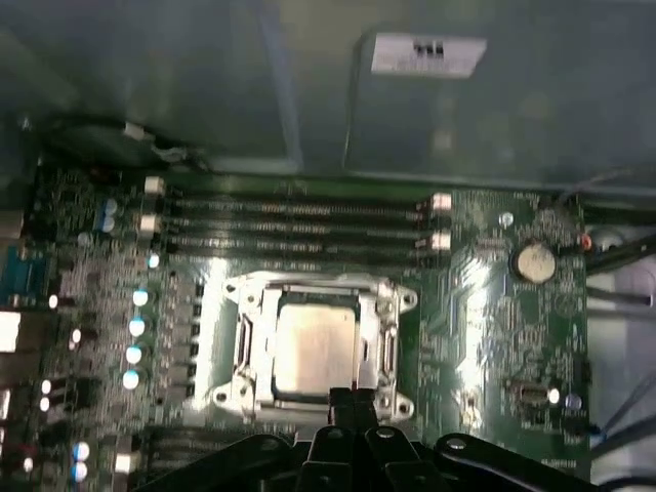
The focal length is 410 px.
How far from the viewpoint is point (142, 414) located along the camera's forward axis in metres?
0.21

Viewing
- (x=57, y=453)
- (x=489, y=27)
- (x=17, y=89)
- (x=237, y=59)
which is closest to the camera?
(x=489, y=27)

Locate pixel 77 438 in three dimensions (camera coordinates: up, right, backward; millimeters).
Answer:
(-96, -126, -205)

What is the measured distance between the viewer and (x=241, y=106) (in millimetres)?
158

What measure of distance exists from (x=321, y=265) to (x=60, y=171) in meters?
0.15

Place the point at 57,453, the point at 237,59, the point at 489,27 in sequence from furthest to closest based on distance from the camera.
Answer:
the point at 57,453 > the point at 237,59 > the point at 489,27

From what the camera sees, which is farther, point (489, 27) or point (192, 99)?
point (192, 99)

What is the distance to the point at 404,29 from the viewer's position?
0.345 feet

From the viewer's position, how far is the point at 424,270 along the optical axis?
0.22 m

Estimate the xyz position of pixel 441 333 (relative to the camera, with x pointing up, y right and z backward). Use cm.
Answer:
(-4.4, 6.1, -21.3)

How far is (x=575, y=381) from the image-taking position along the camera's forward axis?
0.21 meters

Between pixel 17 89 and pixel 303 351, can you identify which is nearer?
pixel 17 89

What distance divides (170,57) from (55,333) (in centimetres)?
16.2

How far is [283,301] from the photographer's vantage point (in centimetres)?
21.1

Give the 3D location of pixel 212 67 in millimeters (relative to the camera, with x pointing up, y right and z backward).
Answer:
(60, -37, -133)

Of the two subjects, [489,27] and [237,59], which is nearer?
[489,27]

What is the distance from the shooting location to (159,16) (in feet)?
0.36

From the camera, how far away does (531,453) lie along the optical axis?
0.675ft

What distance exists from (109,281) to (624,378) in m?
0.29

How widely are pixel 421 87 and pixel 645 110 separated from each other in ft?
0.26

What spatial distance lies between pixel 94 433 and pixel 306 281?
0.437 ft

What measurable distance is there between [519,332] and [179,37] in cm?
20.3

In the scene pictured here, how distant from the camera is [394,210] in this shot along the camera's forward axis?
0.22 meters
